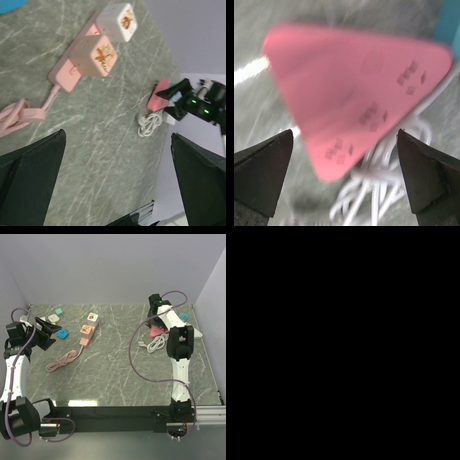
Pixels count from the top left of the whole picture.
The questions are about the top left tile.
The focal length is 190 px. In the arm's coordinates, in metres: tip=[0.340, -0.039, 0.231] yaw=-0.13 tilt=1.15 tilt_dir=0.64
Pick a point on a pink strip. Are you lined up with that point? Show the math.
Pink strip: at (67, 75)
Spot straight below the gripper: (4, 111)
Error right in the image ≈ 0.113 m
Error up in the image ≈ 0.050 m
Image right, in the arm's axes = (cos(yaw), sin(yaw)) = (cos(-0.13), sin(-0.13)) = (0.992, -0.130)
Image up, in the arm's axes = (-sin(yaw), cos(yaw)) = (0.130, 0.992)
Move = error right * image right + error up * image up = 0.113 * (0.992, -0.130) + 0.050 * (0.130, 0.992) = (0.119, 0.035) m
Goal = tip + move = (0.340, -0.039) + (0.119, 0.035) = (0.459, -0.004) m
Length of the move = sqrt(0.119^2 + 0.035^2) = 0.124 m
Lined up (within 0.02 m)? 0.124 >= 0.02, so no
